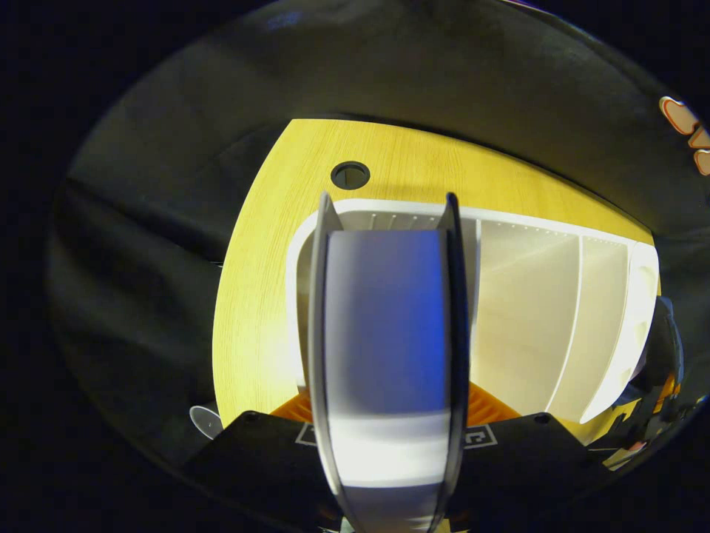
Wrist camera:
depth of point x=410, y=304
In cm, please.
7.1 cm.
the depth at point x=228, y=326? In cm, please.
27.6 cm.
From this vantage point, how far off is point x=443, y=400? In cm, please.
5.9 cm.
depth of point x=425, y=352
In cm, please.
6.5 cm.
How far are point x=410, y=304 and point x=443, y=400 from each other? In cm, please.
3.7 cm.
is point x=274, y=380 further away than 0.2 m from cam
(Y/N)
Y.
